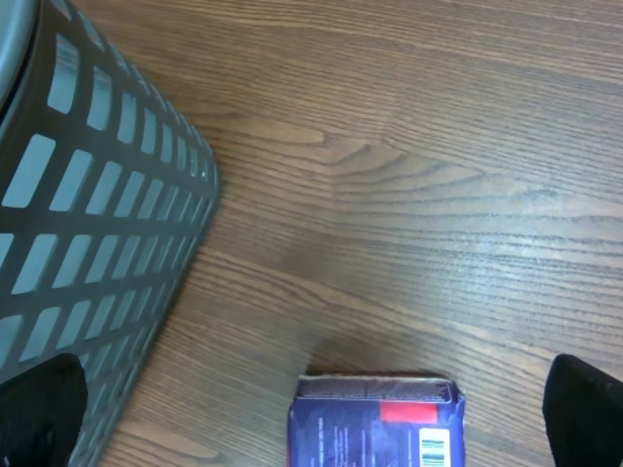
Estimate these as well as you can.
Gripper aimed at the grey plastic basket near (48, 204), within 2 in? No.
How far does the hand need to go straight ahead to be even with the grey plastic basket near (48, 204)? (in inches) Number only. 3.3
